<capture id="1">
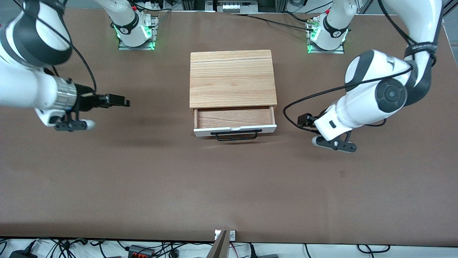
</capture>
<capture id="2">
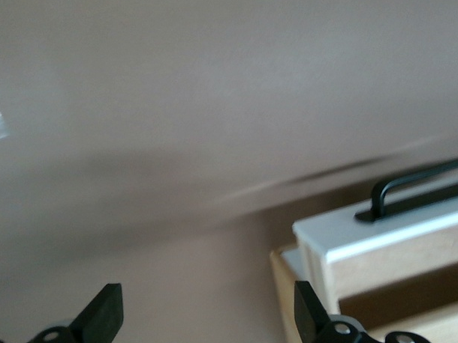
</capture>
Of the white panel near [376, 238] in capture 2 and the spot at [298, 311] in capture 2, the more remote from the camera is the white panel near [376, 238] in capture 2.
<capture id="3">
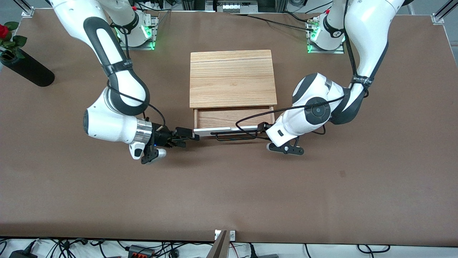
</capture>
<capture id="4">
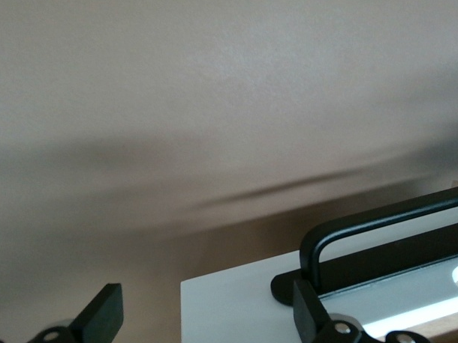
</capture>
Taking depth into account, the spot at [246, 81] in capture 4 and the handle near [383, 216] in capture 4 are 181 mm apart.
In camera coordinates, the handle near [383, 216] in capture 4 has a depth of 156 mm.
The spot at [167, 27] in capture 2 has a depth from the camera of 358 mm.
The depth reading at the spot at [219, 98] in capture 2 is 386 mm.
